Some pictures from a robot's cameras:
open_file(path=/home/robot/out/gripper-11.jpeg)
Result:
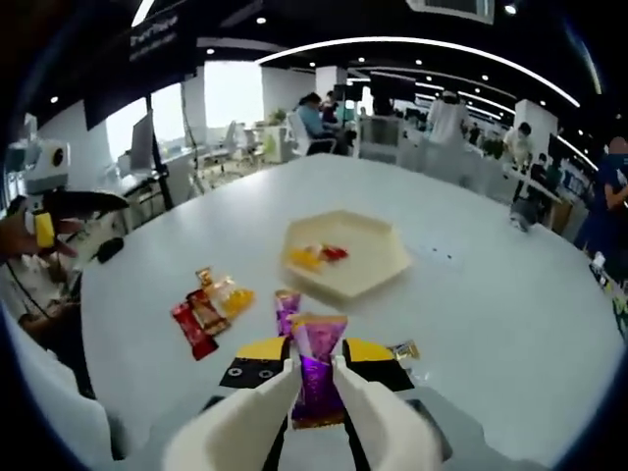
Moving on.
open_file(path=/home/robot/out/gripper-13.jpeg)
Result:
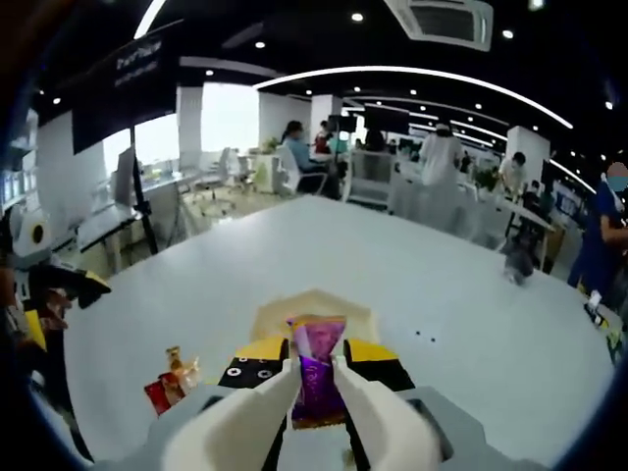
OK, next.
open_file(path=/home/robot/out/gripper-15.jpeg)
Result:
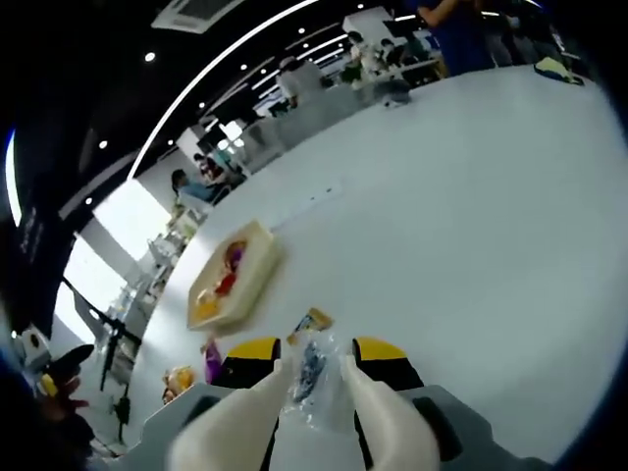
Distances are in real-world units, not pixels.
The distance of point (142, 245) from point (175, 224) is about 136.1 cm.
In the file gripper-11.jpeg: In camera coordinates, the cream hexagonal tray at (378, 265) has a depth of 32.5 cm.
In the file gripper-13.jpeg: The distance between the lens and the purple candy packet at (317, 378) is 9.5 cm.
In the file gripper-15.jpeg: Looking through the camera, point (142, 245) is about 361.7 cm away.
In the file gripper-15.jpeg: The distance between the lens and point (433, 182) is 21.8 cm.
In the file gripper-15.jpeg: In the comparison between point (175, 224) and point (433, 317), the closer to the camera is point (433, 317).
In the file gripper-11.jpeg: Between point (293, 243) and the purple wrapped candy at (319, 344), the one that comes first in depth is the purple wrapped candy at (319, 344).
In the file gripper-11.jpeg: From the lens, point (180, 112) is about 301.5 cm away.
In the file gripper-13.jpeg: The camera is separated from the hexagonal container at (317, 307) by 37.1 cm.
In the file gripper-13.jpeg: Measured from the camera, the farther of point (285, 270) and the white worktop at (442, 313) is point (285, 270).
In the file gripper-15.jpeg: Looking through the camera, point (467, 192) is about 17.5 cm away.
